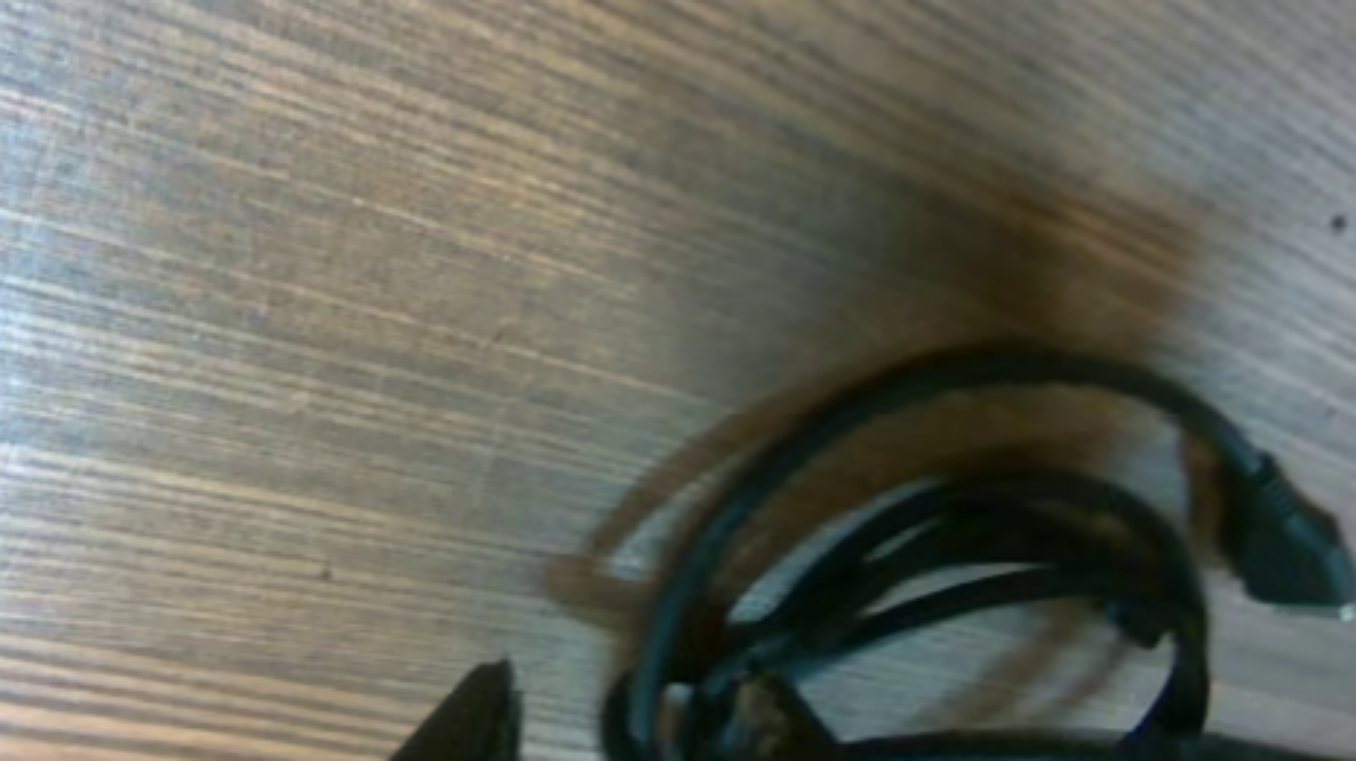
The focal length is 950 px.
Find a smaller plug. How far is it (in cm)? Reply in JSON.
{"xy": [1284, 543], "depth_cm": 19.5}
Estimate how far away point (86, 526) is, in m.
0.140
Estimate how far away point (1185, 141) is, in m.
0.152
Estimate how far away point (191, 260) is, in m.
0.124
